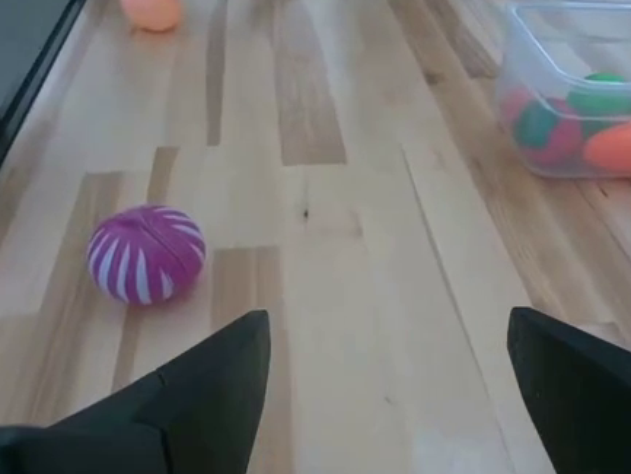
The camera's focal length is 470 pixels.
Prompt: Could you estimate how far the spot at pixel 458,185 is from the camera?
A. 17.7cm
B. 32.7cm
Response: B

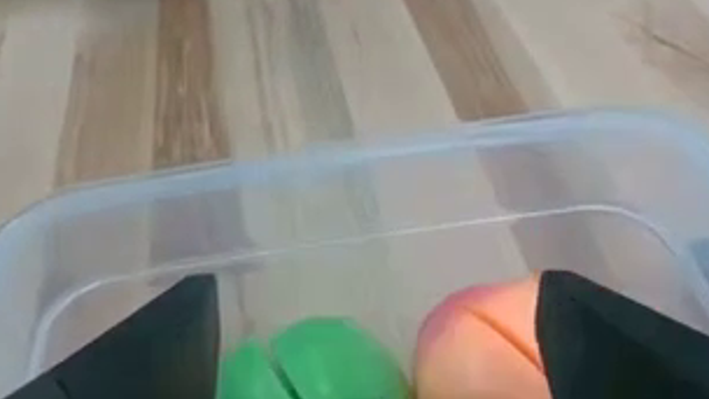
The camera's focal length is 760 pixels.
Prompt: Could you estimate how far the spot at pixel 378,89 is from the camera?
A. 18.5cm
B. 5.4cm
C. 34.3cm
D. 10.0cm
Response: C

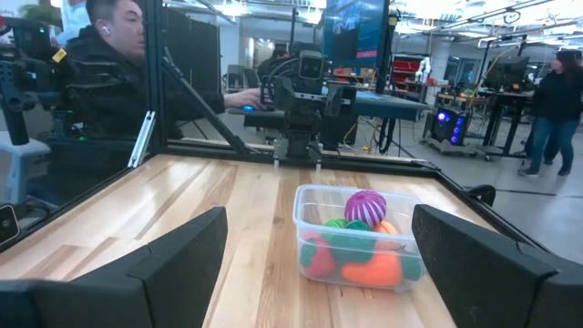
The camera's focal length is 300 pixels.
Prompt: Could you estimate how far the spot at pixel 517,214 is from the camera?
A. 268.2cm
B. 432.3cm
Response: A

